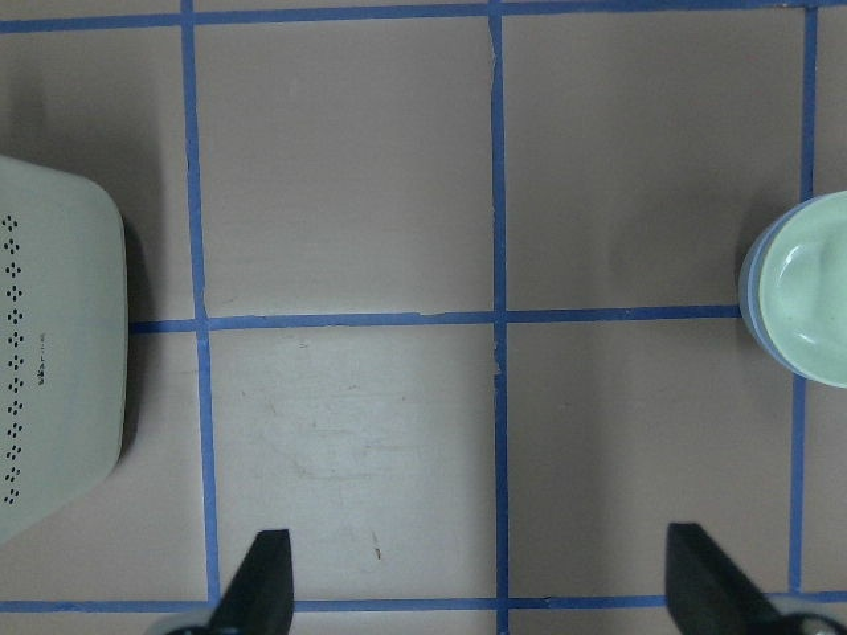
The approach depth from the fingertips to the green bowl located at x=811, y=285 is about three hundred twenty-four millimetres.
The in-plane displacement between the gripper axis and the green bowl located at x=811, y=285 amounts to two hundred eighty-three millimetres right and forty-nine millimetres up.
